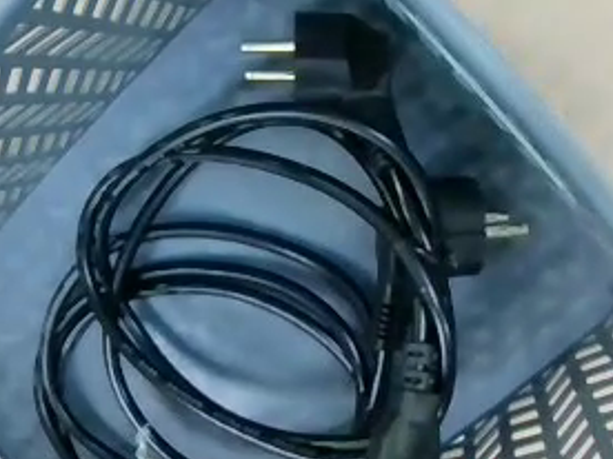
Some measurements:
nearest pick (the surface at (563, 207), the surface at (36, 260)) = the surface at (563, 207)
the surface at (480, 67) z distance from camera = 19 centimeters
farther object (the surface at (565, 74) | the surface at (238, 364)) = the surface at (238, 364)
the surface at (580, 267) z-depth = 30 centimeters
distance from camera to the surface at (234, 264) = 33 centimeters
